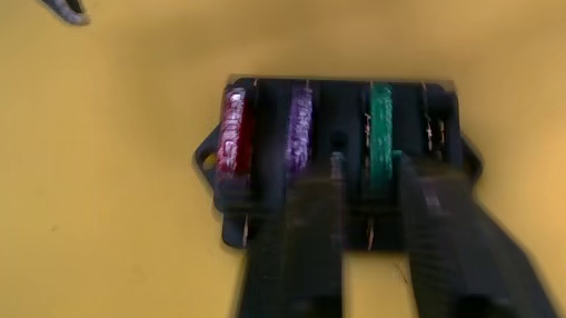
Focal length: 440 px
Input: If a push sent the red fuse at <237, 121> sliding toward the green fuse at <380, 91>, which direction would it head from the camera's viewpoint, left or right?
Output: Right
Input: Reading the image from its left edge, does the red fuse at <237, 121> come later than the green fuse at <380, 91>?
Output: No
